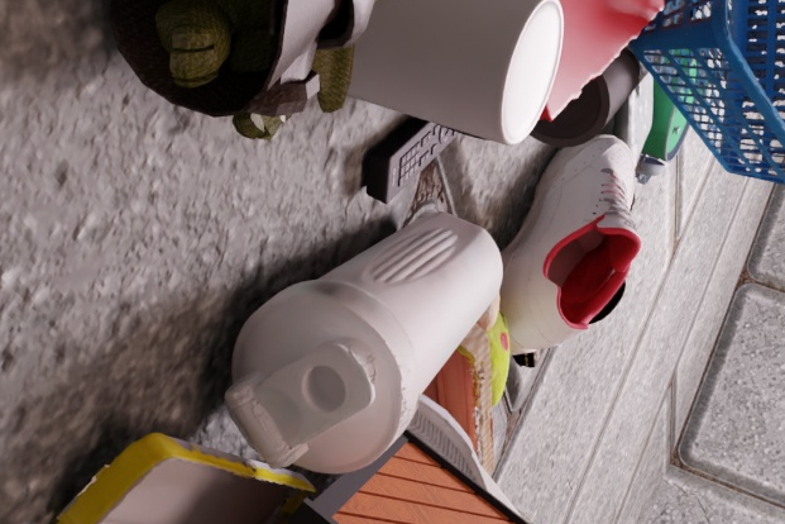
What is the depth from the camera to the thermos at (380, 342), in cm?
64.0
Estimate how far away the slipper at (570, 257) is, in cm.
109.0
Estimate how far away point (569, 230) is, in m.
0.91
